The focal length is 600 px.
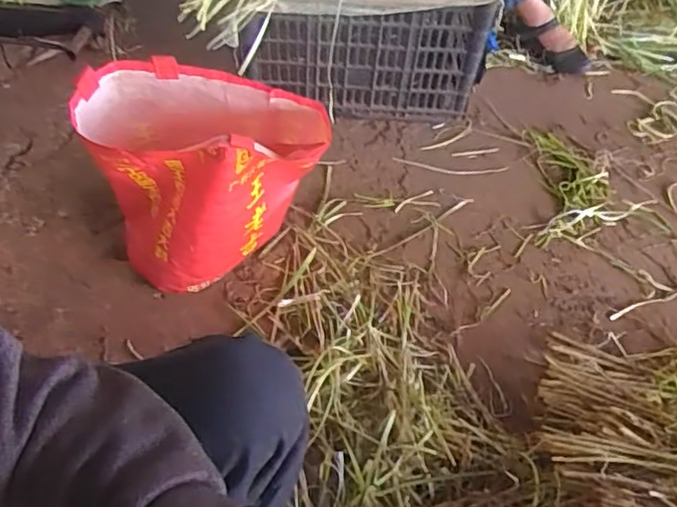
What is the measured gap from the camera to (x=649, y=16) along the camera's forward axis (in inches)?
61.87

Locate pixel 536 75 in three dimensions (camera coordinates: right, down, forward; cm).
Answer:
(50.4, -45.4, 153.2)

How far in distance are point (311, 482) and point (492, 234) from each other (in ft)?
2.00

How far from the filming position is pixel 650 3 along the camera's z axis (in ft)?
5.13

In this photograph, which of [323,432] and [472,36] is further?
[472,36]

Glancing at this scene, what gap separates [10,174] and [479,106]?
103.6 cm

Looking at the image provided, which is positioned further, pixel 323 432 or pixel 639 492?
pixel 323 432

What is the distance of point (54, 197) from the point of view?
3.828ft

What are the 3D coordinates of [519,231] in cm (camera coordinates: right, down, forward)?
(35.8, -4.4, 119.0)

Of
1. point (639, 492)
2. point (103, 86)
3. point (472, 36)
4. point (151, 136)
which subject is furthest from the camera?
point (472, 36)

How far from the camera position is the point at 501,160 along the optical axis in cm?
131.5

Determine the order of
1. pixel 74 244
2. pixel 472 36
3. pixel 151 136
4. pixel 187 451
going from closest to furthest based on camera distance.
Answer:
1. pixel 187 451
2. pixel 151 136
3. pixel 74 244
4. pixel 472 36

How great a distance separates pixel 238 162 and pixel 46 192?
0.57 m

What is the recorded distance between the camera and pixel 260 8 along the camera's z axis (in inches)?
44.21

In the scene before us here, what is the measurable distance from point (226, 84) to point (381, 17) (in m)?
0.49

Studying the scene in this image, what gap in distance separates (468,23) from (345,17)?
0.799 feet

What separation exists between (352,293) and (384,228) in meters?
0.18

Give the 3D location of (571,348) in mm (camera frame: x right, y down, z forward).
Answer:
(396, 162, 1021)

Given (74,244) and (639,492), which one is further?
(74,244)

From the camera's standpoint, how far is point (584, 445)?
32.65 inches

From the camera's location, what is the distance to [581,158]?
1.31 meters

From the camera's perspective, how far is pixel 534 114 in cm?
144.0

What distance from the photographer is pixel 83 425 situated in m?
0.37
